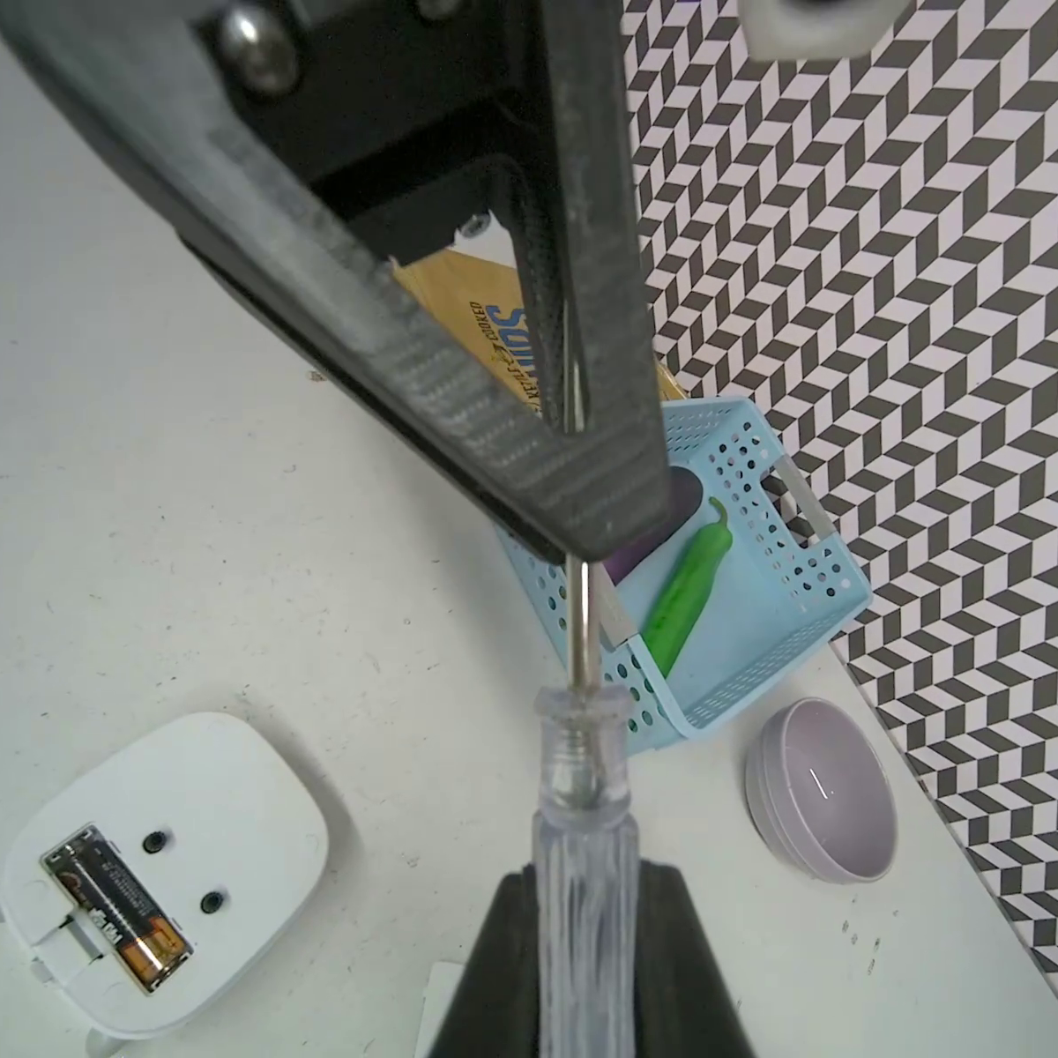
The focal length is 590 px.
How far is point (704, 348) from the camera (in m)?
0.62
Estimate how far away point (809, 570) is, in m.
0.56
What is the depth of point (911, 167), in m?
0.47
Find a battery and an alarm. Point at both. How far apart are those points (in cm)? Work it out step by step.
Battery: pixel (116, 902), depth ≈ 21.7 cm
Alarm: pixel (167, 860), depth ≈ 23.0 cm
Offset in the image plane ≈ 1.4 cm
Depth offset = 23.0 − 21.7 = 1.3 cm
Distance = √(offset in the image plane² + depth offset²) = √(1.4² + 1.3²) = 1.9 cm
